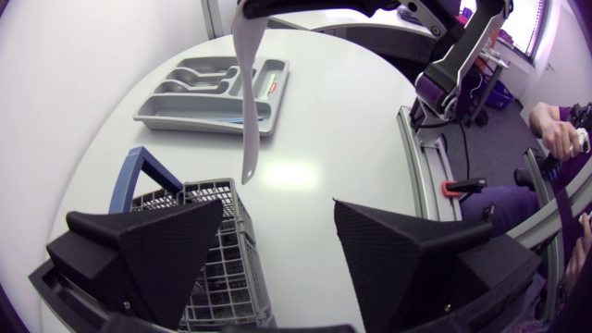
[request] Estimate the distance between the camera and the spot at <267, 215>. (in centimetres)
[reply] 32.6 centimetres
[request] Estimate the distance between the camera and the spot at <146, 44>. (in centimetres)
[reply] 64.9 centimetres
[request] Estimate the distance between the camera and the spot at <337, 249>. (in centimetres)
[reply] 28.7 centimetres
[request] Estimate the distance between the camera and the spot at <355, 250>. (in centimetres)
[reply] 7.4 centimetres
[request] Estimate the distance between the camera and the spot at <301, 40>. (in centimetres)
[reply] 72.6 centimetres
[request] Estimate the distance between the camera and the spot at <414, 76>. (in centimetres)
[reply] 175.4 centimetres
